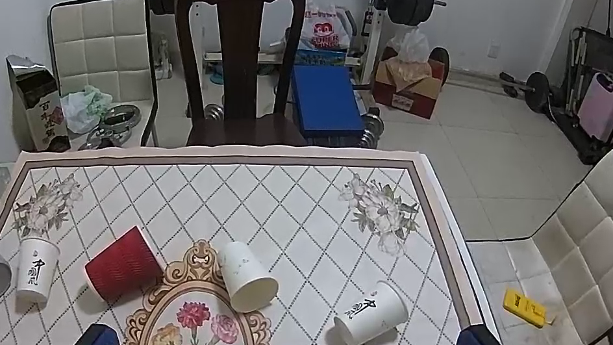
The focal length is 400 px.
grip width for the white paper cup at pixel (252,288) = 6.0 cm
camera range to the white paper cup at pixel (252,288) = 53.9 cm
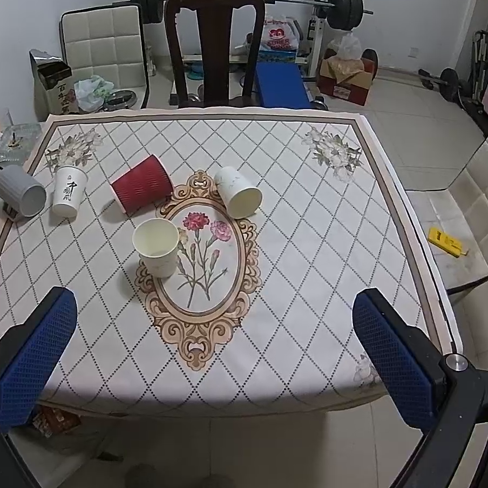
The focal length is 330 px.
grip width for the red ribbed cup at pixel (146,182) = 10.2 cm
camera range to the white printed cup at pixel (70,182) = 61.9 cm
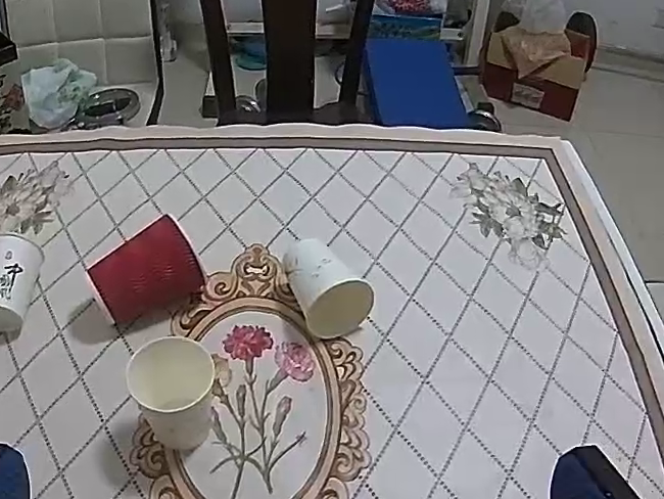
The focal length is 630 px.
camera range to the white printed cup at pixel (12,264) = 61.6 cm
